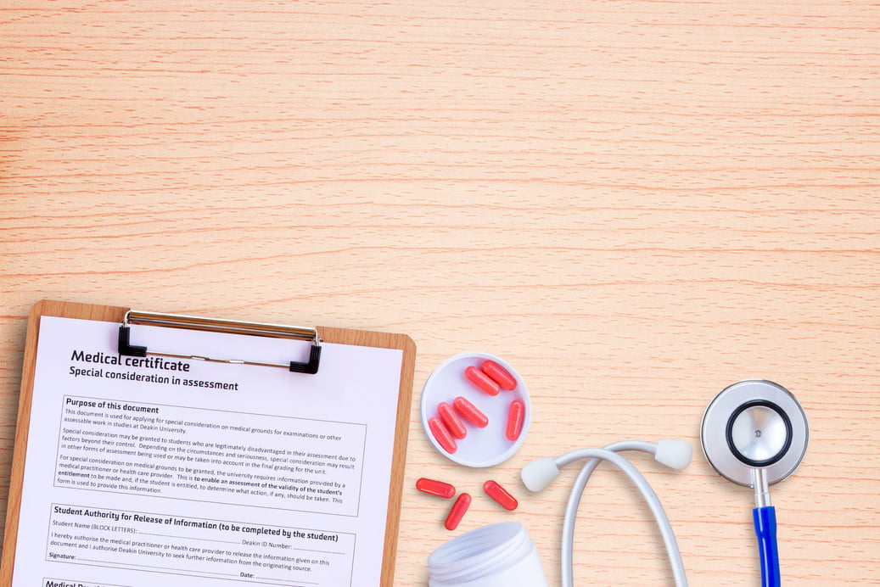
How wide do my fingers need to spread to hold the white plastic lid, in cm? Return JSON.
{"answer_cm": 4.8}
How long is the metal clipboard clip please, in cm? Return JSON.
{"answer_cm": 8.6}
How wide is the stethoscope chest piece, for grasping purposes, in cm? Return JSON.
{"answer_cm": 4.6}
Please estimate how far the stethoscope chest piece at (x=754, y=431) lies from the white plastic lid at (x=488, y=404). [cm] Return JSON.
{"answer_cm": 11.5}
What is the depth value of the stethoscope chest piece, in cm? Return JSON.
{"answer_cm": 44.0}
